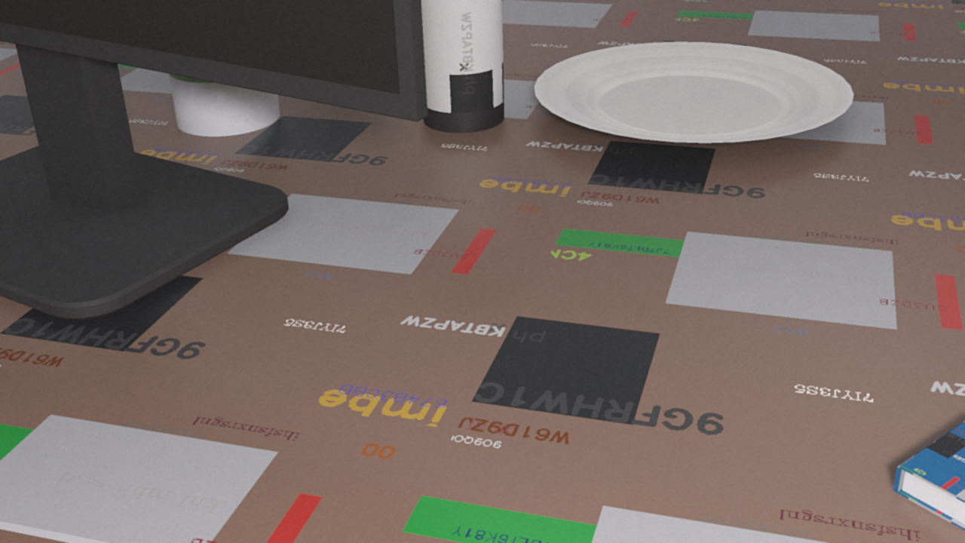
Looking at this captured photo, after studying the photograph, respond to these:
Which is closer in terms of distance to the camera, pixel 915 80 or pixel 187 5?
pixel 187 5

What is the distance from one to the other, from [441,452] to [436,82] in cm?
38.0

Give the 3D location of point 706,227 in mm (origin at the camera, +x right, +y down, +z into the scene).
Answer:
(130, -25, 640)

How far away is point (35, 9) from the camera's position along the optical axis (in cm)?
60.2

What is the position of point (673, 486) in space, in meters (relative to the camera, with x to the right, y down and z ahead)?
(0.075, 0.084, 0.435)

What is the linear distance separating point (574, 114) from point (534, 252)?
0.618 feet

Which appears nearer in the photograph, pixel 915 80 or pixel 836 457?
pixel 836 457

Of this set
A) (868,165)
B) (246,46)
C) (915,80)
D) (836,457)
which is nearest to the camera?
(836,457)

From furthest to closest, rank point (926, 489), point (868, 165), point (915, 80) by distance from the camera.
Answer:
point (915, 80)
point (868, 165)
point (926, 489)

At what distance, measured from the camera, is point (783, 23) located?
3.326 ft

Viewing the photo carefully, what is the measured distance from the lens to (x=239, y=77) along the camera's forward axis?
0.54 meters

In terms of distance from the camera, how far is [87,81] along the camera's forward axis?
62.3 centimetres

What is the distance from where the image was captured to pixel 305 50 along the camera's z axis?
20.03 inches

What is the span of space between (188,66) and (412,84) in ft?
0.46

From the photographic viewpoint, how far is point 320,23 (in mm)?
497

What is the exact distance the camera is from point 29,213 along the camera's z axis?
664 mm

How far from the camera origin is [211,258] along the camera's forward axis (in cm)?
62.4

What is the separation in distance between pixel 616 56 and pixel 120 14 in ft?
1.44

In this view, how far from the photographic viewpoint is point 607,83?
85.7 centimetres

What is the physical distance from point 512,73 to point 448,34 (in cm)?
15.8

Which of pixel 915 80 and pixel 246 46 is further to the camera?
pixel 915 80

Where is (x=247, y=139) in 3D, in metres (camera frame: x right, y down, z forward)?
(-0.167, -0.094, 0.790)

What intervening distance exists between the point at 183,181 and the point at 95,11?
14.7 centimetres
